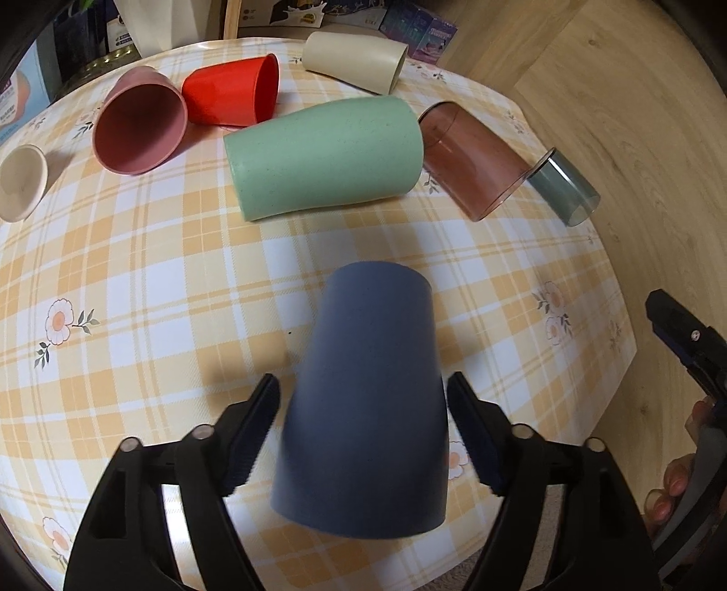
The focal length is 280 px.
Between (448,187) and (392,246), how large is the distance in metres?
0.084

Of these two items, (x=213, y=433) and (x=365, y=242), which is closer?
(x=213, y=433)

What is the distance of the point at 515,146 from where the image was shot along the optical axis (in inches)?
12.97

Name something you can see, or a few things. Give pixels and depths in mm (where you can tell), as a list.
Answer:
- blue cup (368, 409): 79 mm
- green cup (323, 154): 125 mm
- brown see-through cup (473, 163)
- red cup (232, 90): 134 mm
- pink cup (136, 122)

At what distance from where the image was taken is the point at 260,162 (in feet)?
0.380

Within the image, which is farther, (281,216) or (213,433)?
(281,216)

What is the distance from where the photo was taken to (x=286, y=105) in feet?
0.665

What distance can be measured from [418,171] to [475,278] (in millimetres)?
93

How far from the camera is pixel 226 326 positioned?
134 millimetres

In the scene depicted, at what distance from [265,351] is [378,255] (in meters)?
0.091

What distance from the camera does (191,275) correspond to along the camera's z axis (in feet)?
0.443

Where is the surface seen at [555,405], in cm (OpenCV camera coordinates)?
(17.0, 9.1, 19.0)

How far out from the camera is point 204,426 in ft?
0.234

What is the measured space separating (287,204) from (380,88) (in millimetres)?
203

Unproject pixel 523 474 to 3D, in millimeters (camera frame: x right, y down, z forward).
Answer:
(42, 44, 53)

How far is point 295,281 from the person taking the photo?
0.154 m

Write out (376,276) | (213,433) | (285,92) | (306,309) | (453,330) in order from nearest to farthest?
(213,433)
(376,276)
(306,309)
(453,330)
(285,92)

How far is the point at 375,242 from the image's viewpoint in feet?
0.592
